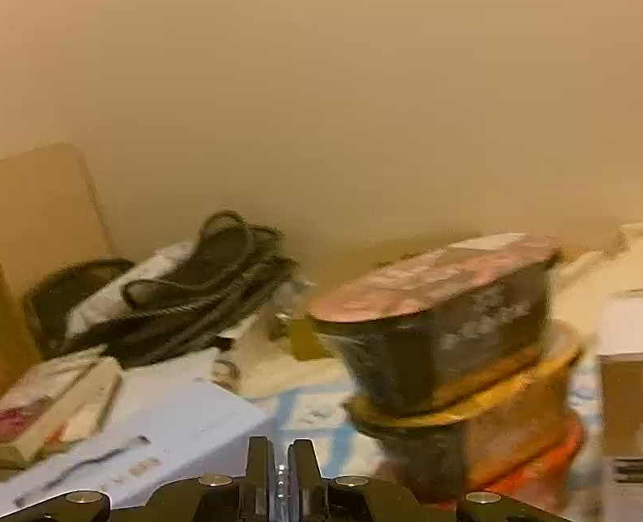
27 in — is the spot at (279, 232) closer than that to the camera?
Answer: no
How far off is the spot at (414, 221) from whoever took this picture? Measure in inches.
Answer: Roughly 49.9 in.
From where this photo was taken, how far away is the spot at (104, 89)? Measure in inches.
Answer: It's 54.9 in away.
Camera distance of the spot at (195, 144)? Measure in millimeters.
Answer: About 1372 mm.
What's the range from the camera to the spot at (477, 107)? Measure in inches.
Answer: It's about 45.5 in away.
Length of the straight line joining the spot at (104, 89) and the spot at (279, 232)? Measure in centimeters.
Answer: Approximately 58.9 cm.
